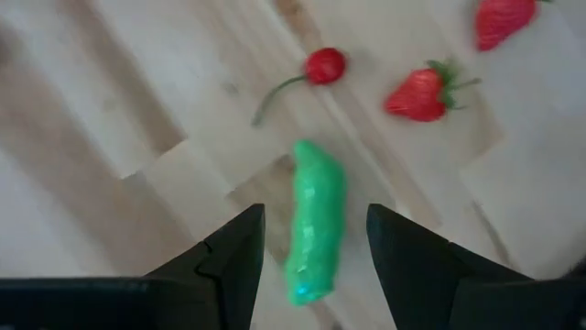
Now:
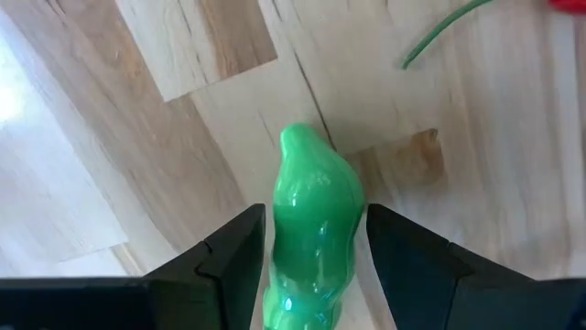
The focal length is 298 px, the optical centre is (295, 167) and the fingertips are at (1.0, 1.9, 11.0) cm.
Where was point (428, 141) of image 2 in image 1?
[285, 162]
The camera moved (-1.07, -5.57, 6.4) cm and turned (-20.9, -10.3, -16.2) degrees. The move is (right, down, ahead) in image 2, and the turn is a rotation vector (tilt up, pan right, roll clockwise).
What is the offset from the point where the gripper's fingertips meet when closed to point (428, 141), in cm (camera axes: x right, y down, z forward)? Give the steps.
Match in image 1: (285, 162)
Lens distortion: small
Corrected for the turn = (285, 162) rotated by (20.9, 10.3, 16.2) degrees = (358, 53)
Disparity in y = 53 - 141 = -88 px
Pixels from centre = 53 - 167 = -114 px
Depth = (focal length · move down - pixels from centre · move ahead) / disparity = (298 · (-5.57) - (-114) · 6.4) / (-88) = (-1659.86 - (-729.6)) / (-88) = -930.26 / (-88) = 10.6 cm
Right of the camera = (x - centre x) · depth / focal length = (428 - 295) · 10.6 / 298 = 4.7 cm
Down from the camera = (y - centre y) · depth / focal length = (141 - 167) · 10.6 / 298 = -0.9 cm
From the fingertips = (right, down, depth) - fingertips = (4.7, -0.9, 10.6) - (1.0, 1.9, 11.0) = (3.7, -2.8, -0.4) cm
Between the fingers? no
